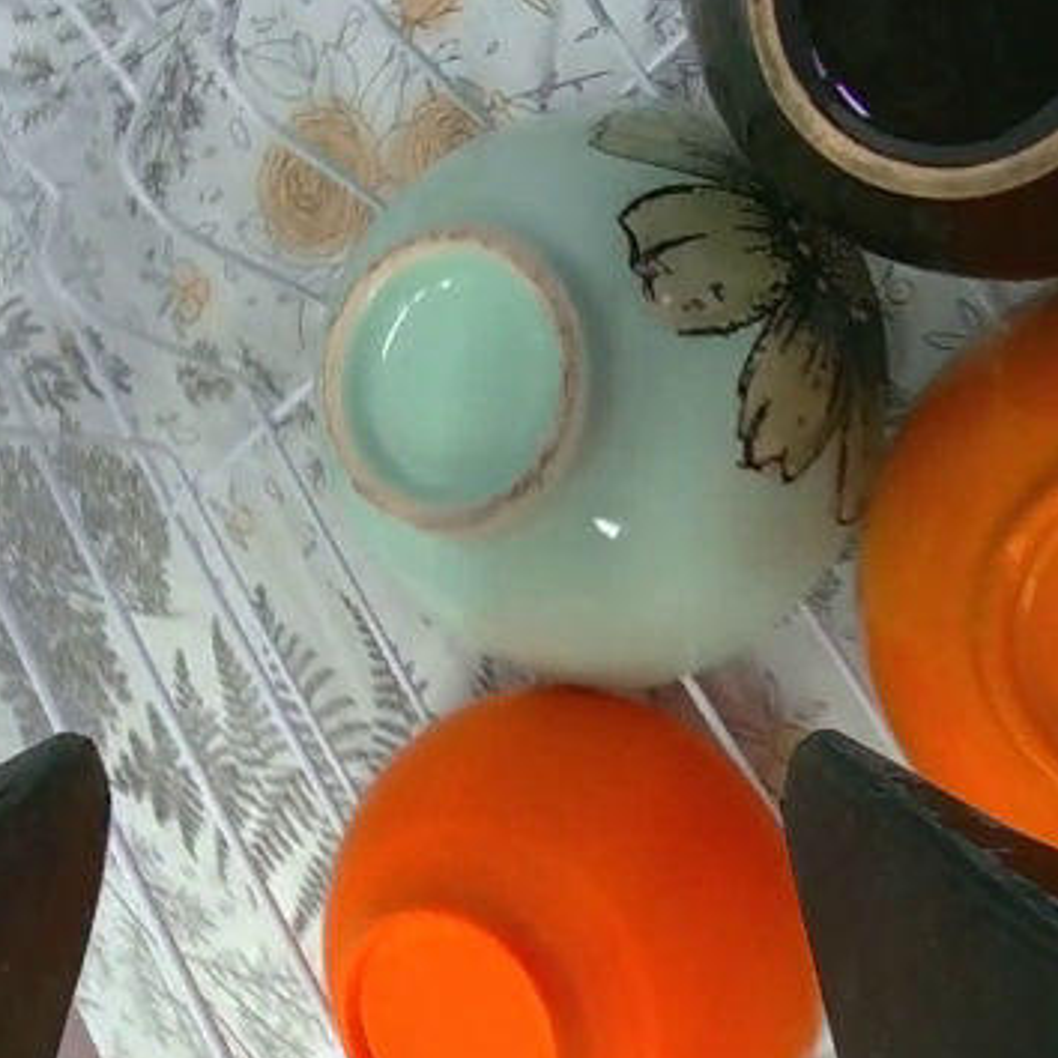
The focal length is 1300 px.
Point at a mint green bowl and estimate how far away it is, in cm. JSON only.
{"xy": [602, 387], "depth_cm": 21.2}
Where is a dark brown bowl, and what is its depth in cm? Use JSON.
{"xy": [1041, 64], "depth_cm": 15.9}
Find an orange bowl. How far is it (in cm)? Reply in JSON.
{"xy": [566, 945], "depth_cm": 23.3}
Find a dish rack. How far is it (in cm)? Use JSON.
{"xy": [46, 97], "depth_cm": 38.9}
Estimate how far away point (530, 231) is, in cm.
21.7
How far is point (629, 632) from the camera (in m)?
0.243
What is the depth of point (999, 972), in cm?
9.2
